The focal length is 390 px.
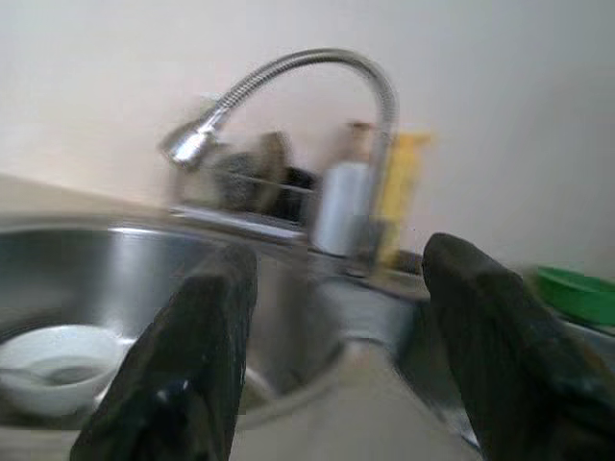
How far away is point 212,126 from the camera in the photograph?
36.6 centimetres

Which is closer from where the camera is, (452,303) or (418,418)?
(452,303)

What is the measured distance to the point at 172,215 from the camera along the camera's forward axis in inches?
22.02

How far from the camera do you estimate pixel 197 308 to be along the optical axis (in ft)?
0.21

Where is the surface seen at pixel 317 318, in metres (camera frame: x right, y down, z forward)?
(0.010, 0.096, 0.405)

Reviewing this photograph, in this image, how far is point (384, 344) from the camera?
1.062 feet

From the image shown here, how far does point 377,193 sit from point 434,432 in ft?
1.00

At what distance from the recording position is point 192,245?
526mm

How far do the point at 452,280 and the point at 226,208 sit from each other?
1.668 feet

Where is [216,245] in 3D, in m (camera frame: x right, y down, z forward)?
(-0.123, 0.027, 0.529)

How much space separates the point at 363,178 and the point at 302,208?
9.6cm

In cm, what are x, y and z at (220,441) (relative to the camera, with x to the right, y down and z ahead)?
(-1.5, 3.7, 6.7)

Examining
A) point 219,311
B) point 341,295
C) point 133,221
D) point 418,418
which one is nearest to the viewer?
point 219,311

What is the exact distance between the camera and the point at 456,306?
80mm

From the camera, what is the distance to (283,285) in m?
0.49

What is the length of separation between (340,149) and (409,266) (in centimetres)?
20.2

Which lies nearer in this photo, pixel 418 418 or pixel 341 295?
pixel 418 418

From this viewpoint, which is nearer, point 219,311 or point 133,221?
point 219,311

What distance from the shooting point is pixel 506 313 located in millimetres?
64

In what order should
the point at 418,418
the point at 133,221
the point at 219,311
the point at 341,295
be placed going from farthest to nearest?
the point at 133,221 → the point at 341,295 → the point at 418,418 → the point at 219,311

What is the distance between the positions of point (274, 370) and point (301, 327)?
0.08 meters

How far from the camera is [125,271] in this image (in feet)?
1.64

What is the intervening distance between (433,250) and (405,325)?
37.2 centimetres
